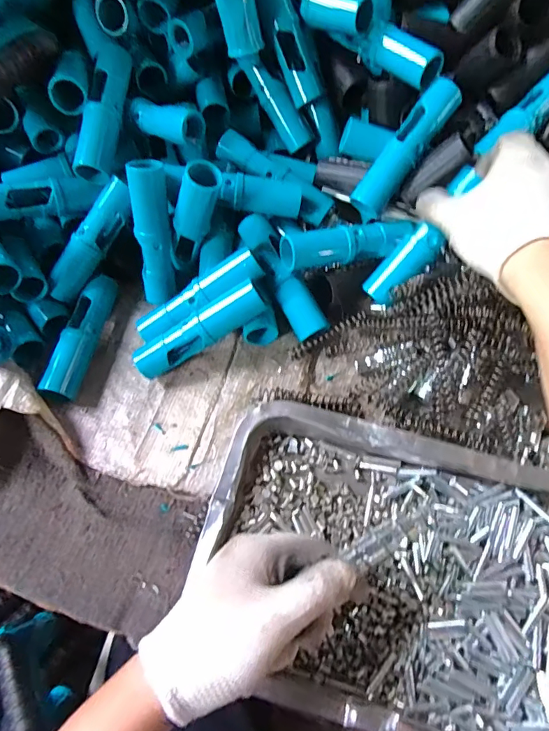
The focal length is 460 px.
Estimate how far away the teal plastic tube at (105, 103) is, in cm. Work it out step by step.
Endpoints: (116, 43), (89, 180)
Physical size ~ 12.0 cm
Size in pixels = sqrt((116 - 89)**2 + (180 - 43)**2) = 140 px
Distance from the camera = focal length * physical size / size in pixels = 460 * 12.0 / 140 = 39.4 cm
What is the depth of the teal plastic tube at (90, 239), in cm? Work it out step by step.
Endpoints: (127, 188), (52, 298)
Physical size ~ 11.8 cm
Size in pixels = sqrt((127 - 52)**2 + (298 - 188)**2) = 133 px
Distance from the camera = focal length * physical size / size in pixels = 460 * 11.8 / 133 = 40.8 cm
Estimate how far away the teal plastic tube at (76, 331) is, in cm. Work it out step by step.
Endpoints: (106, 276), (55, 396)
Physical size ~ 11.5 cm
Size in pixels = sqrt((106 - 55)**2 + (396 - 276)**2) = 130 px
Distance from the camera = focal length * physical size / size in pixels = 460 * 11.5 / 130 = 40.7 cm
